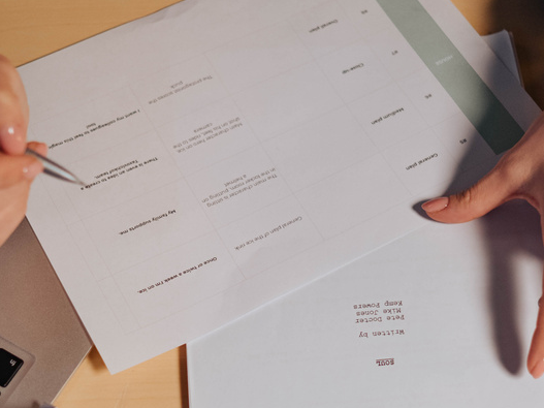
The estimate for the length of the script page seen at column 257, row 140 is 30 centimeters.
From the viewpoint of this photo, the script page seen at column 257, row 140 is 55 centimeters away.
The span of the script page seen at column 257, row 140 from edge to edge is 19 centimeters.
